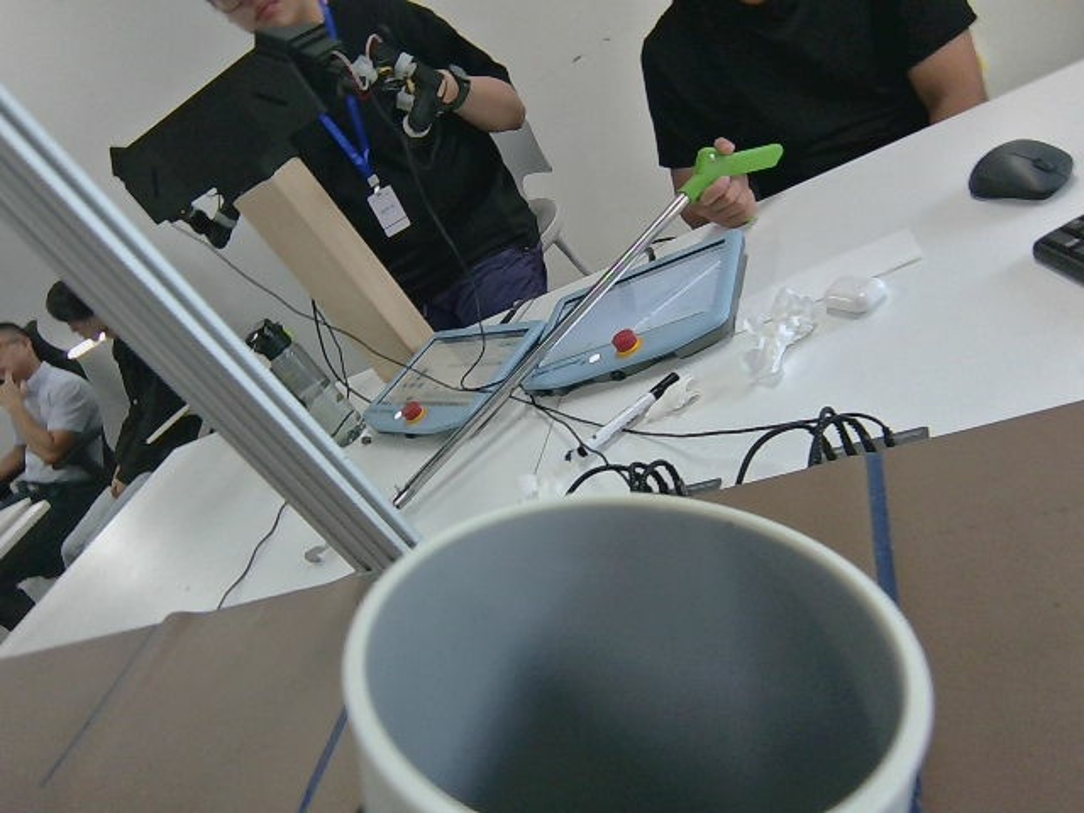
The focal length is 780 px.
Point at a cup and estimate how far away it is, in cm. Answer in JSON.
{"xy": [630, 652], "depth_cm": 15.9}
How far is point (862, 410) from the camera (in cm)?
69.5
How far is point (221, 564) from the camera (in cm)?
120.0
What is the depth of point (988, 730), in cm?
34.7
